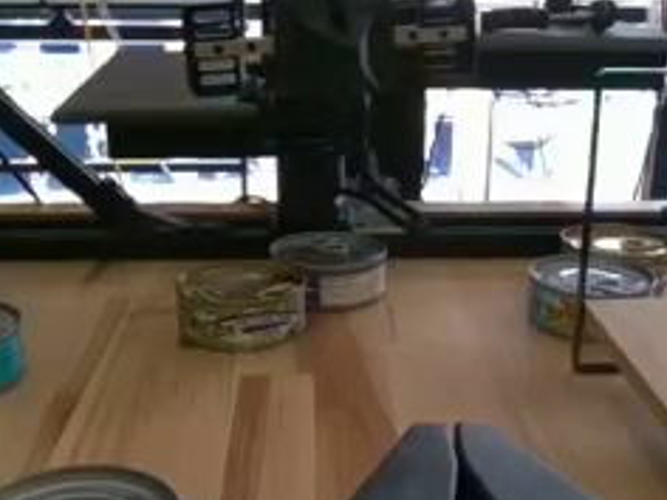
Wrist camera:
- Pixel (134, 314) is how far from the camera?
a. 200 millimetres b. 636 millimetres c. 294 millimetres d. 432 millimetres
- b.
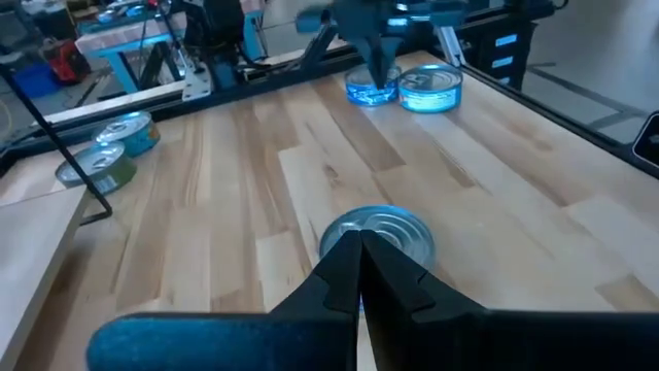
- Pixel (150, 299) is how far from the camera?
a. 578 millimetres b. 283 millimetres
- b.
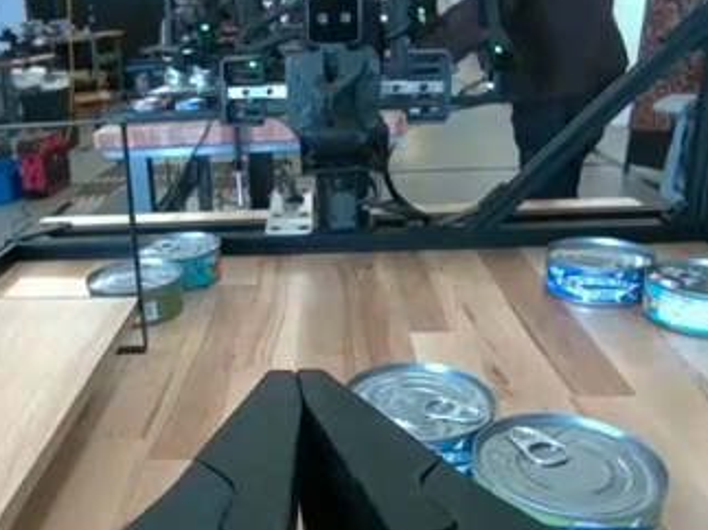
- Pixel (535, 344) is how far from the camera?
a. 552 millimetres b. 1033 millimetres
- a.
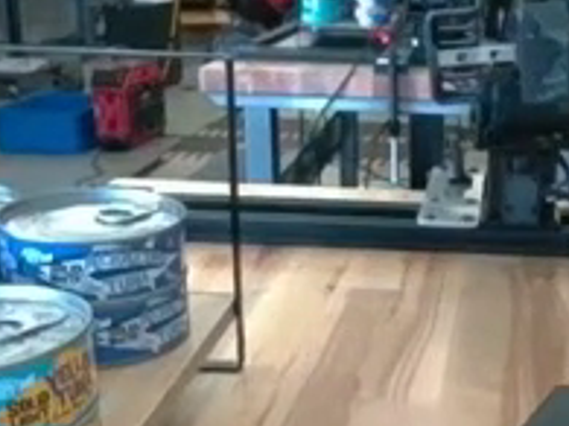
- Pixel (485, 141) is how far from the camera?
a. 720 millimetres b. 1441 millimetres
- a.
